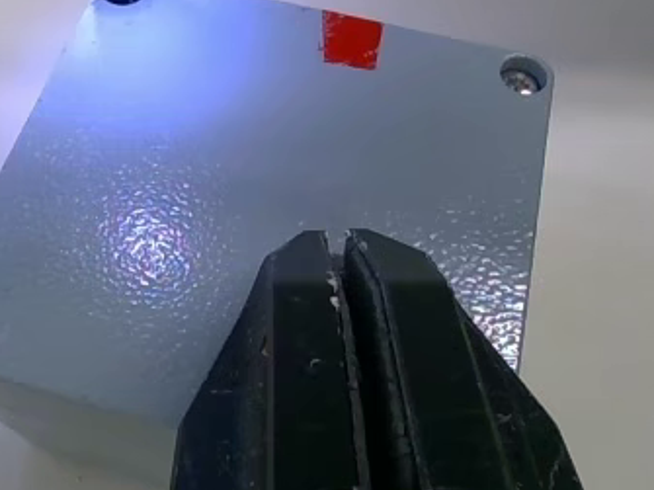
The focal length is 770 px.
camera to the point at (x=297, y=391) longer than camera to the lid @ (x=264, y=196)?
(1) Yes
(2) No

(2) No

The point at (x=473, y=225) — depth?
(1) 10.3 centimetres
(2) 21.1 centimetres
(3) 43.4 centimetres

(1) 10.3 centimetres

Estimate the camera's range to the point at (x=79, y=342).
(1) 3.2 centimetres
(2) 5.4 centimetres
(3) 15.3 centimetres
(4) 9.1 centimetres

(4) 9.1 centimetres

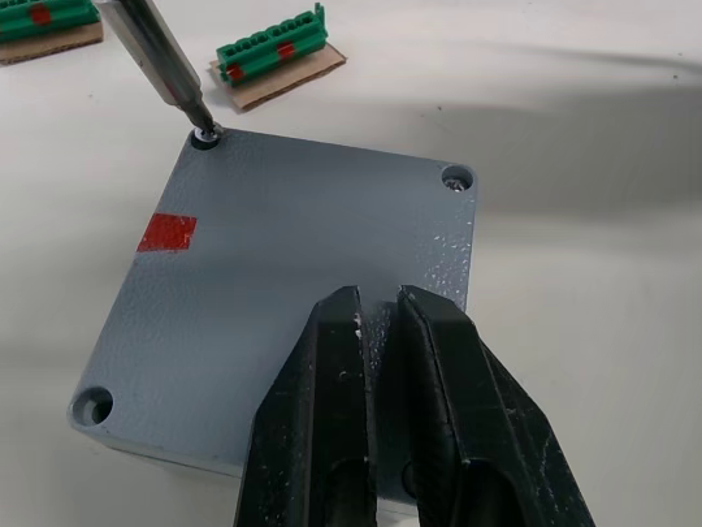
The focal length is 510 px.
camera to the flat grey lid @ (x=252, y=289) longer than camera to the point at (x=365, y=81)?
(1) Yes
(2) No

(2) No

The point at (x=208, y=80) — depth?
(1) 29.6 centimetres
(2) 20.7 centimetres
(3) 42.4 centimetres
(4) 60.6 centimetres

(2) 20.7 centimetres

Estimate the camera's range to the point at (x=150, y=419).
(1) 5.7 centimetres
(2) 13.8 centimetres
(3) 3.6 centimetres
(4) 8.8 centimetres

(4) 8.8 centimetres

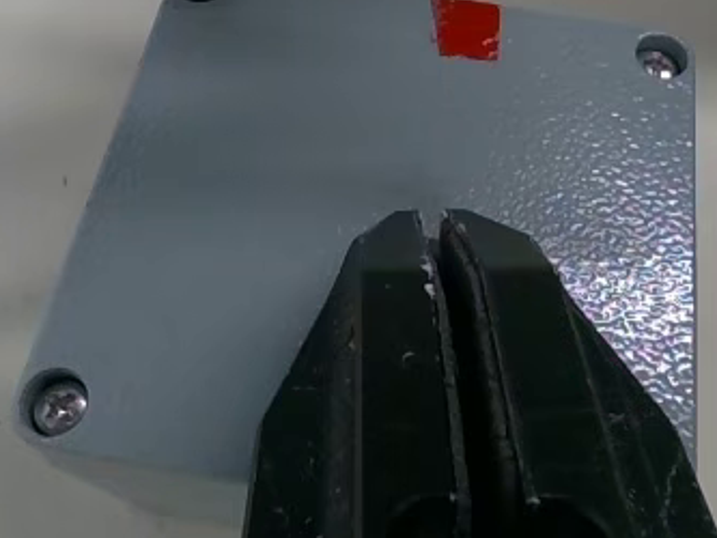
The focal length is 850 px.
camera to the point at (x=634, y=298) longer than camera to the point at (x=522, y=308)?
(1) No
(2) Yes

(2) Yes

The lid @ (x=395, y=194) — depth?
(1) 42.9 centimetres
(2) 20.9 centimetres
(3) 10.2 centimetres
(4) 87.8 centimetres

(3) 10.2 centimetres

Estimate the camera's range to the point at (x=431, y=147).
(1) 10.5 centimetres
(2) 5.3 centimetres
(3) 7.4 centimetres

(1) 10.5 centimetres

